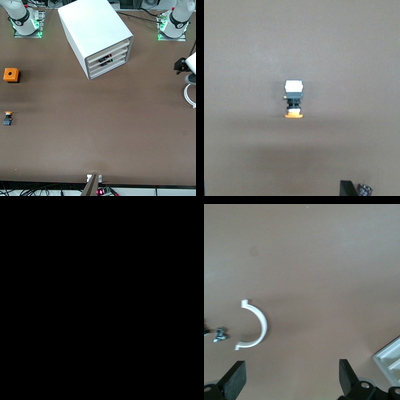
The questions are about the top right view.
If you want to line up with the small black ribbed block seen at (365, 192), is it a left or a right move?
right
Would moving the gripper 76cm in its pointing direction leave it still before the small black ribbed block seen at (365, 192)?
nope
